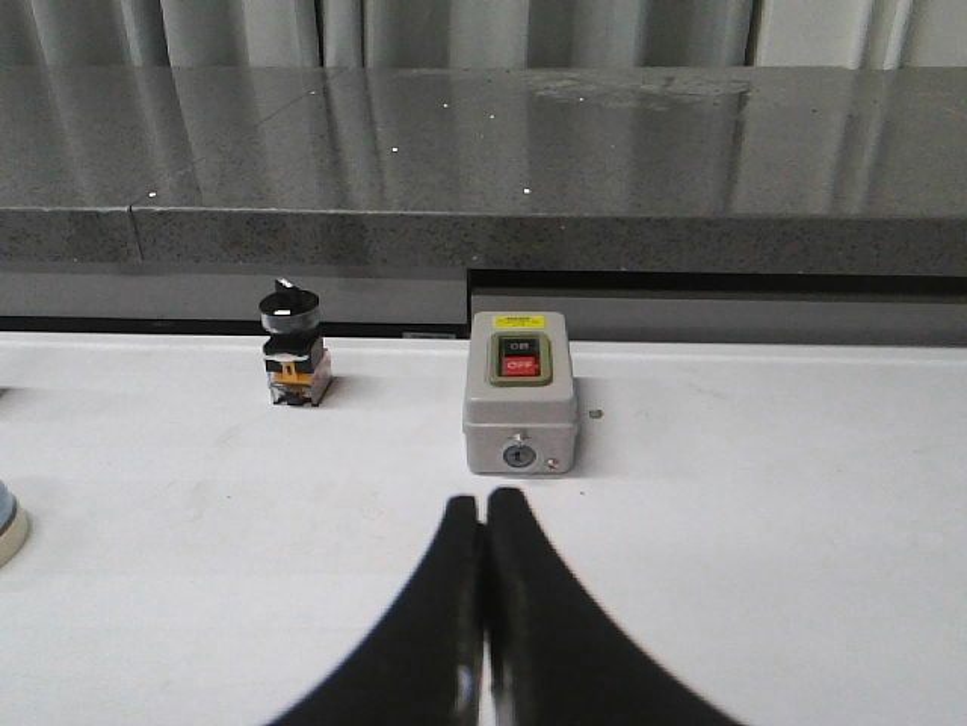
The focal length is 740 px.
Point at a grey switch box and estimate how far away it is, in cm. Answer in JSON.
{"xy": [519, 400], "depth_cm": 37.2}
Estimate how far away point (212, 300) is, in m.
0.538
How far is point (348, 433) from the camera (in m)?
0.433
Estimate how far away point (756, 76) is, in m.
0.926
